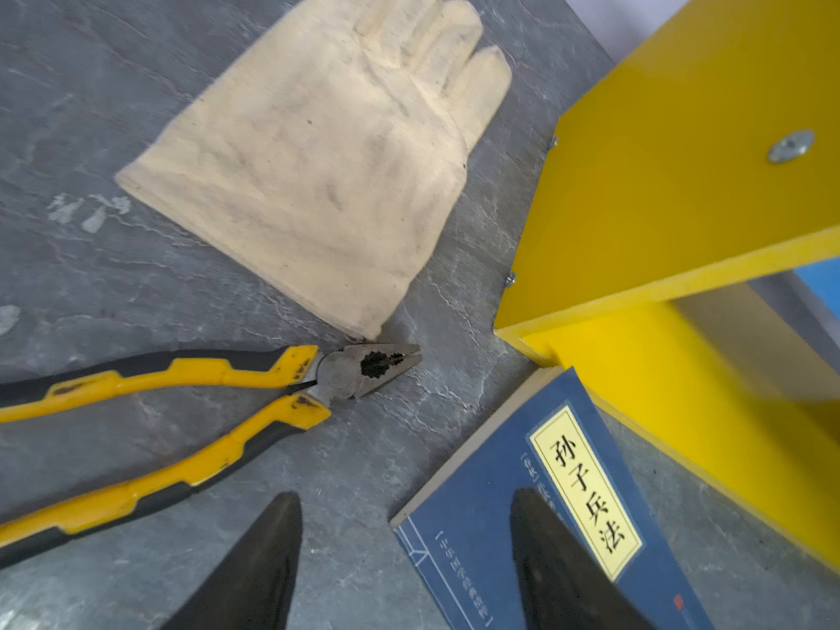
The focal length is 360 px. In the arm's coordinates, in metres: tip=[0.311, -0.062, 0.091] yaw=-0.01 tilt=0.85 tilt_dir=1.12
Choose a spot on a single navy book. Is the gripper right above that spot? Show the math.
Single navy book: pixel (481, 515)
Where the gripper would land: (320, 475)
Offset right in the picture ≈ 0.079 m
Offset up in the picture ≈ -0.021 m
Picture right, in the arm's axes = (cos(yaw), sin(yaw)) = (cos(-0.01), sin(-0.01)) = (1.000, -0.010)
Picture up, in the arm's axes = (-sin(yaw), cos(yaw)) = (0.010, 1.000)
Move = offset right × picture right + offset up × picture up = 0.079 × (1.000, -0.010) + (-0.021) × (0.010, 1.000) = (0.079, -0.022) m
Target = tip + move = (0.311, -0.062) + (0.079, -0.022) = (0.390, -0.084) m
Length of the move = √(0.079² + (-0.022)²) = 0.082 m
Lined up (within 0.02 m)? 0.082 ≥ 0.02, so no
